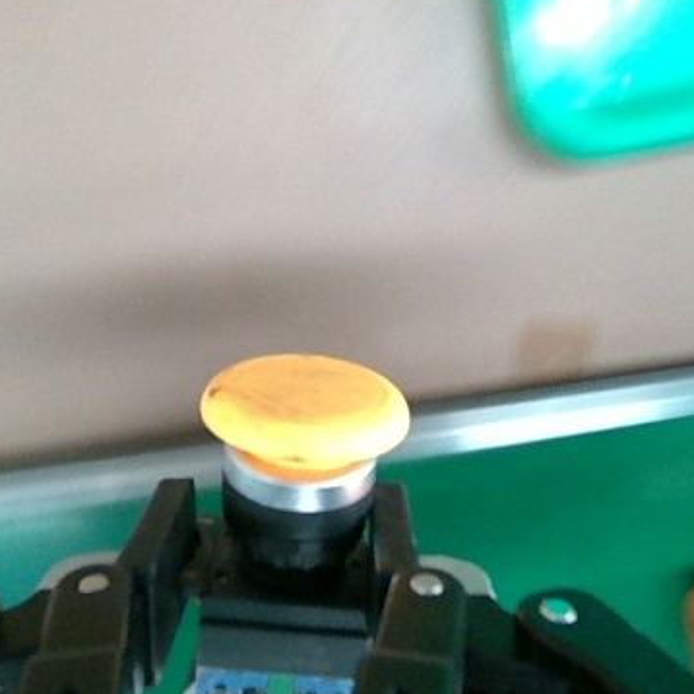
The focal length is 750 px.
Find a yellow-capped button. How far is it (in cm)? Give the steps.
Position in the image: (301, 415)
Opposite edges: (202, 417), (408, 417)
Size in pixels = 408 - 202 = 206 px
Physical size: about 3.7 cm
Depth = focal length * physical size / size in pixels = 750 * 3.7 / 206 = 13.5 cm
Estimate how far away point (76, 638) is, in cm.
10.4
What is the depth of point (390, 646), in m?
0.100
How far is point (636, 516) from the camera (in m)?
0.222
